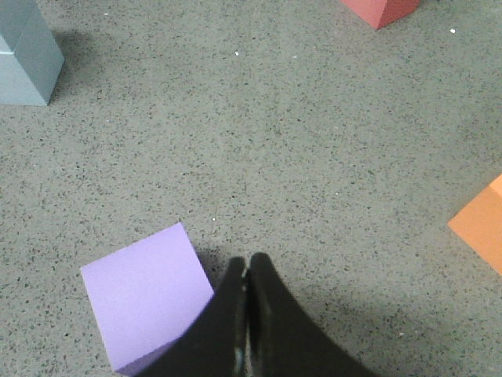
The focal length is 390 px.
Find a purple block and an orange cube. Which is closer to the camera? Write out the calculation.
Purple block: at (149, 290), depth ≈ 21.1 cm
Orange cube: at (476, 224), depth ≈ 27.7 cm
Compare the depths: 21.1 < 27.7
Closer to the camera: purple block
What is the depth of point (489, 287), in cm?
27.9
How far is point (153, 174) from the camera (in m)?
0.318
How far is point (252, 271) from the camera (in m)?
0.102
